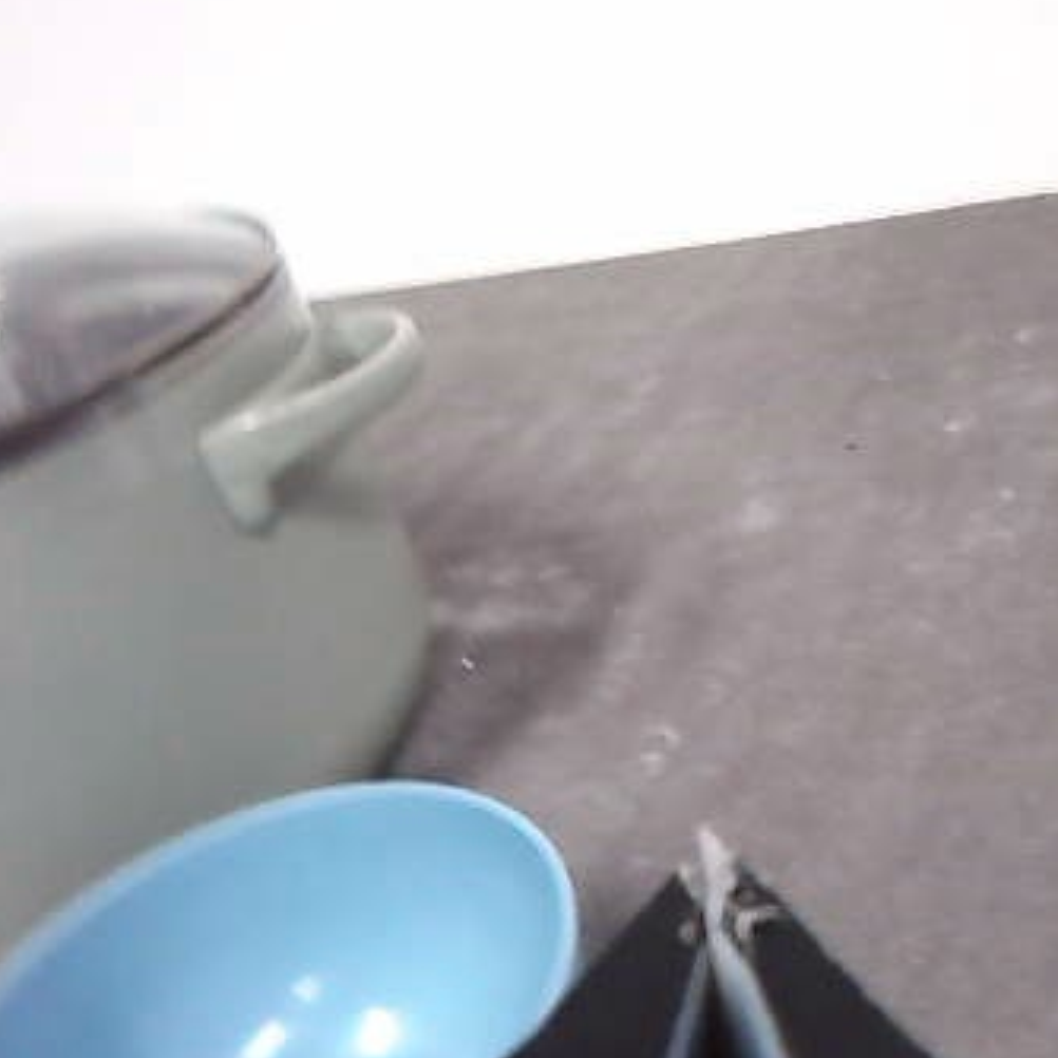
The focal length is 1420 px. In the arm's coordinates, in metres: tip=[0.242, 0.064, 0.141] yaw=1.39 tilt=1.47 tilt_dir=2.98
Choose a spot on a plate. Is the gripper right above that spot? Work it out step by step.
Plate: pixel (248, 983)
Spot straight below the gripper: below the image
Gap right in the image ≈ -0.121 m
Gap up in the image ≈ 0.129 m
Image right, in the arm's axes = (cos(yaw), sin(yaw)) = (cos(1.39), sin(1.39)) = (0.180, 0.984)
Image up, in the arm's axes = (-sin(yaw), cos(yaw)) = (-0.984, 0.180)
Move = gap right × image right + gap up × image up = -0.121 × (0.180, 0.984) + 0.129 × (-0.984, 0.180) = (-0.149, -0.096) m
Target = tip + move = (0.242, 0.064) + (-0.149, -0.096) = (0.093, -0.032) m
Distance to move = √((-0.149)² + (-0.096)²) = 0.177 m
Lined up (within 0.02 m)? 0.177 ≥ 0.02, so no
